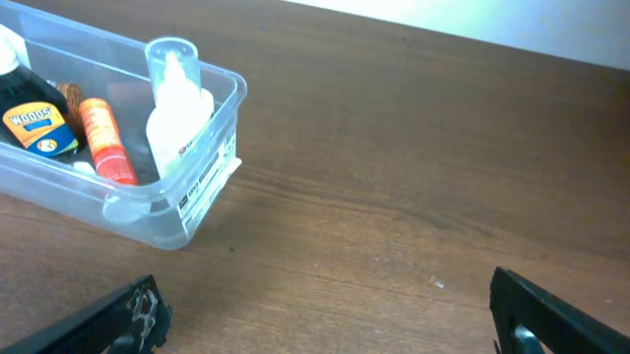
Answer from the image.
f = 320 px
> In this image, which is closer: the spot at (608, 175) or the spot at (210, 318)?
spot at (210, 318)
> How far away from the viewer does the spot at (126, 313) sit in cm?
7.4
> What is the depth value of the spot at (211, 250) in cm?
27.0
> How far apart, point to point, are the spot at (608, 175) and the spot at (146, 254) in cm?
53.4
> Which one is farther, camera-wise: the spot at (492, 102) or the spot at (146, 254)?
spot at (492, 102)
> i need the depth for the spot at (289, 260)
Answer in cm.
27.5
